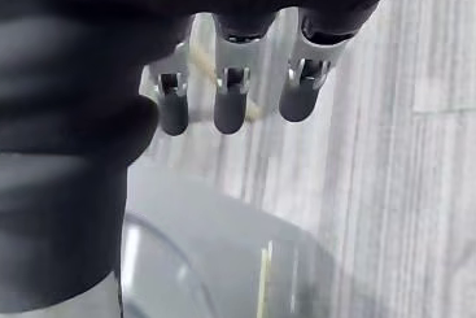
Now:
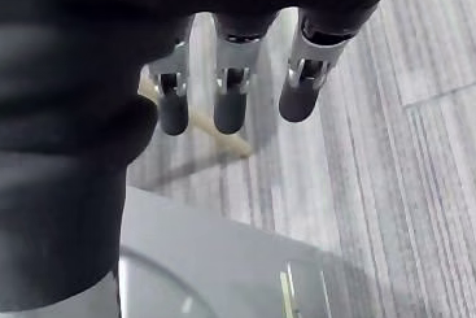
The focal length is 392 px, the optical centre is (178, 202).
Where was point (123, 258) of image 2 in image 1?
[136, 228]
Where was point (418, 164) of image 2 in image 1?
[408, 172]
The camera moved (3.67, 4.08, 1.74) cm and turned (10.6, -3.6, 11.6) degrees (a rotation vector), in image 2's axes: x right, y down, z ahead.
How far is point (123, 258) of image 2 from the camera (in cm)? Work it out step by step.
Same point in image 1: (136, 228)
Lens distortion: small
Without the rotation = (136, 228) rotated by (-10.6, 3.6, -11.6) degrees = (173, 308)
Shift in x = 173 - 123 = 50 px
Pixels from centre = 173 - 178 = -5 px
Depth = (focal length · move right - pixels from centre · move ahead) / shift = (392 · 3.67 - (-5) · 1.74) / 50 = (1438.64 - (-8.7)) / 50 = 1447.34 / 50 = 28.9 cm
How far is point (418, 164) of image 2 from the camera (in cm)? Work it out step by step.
Same point in image 1: (408, 172)
Lens distortion: small
Without the rotation = (408, 172) rotated by (-10.6, 3.6, -11.6) degrees = (436, 195)
Shift in y = 195 - 164 = 31 px
Pixels from centre = 195 - 202 = -7 px
Depth = (focal length · move down - pixels from centre · move ahead) / shift = (392 · 4.08 - (-7) · 1.74) / 31 = (1599.36 - (-12.18)) / 31 = 1611.54 / 31 = 52.0 cm
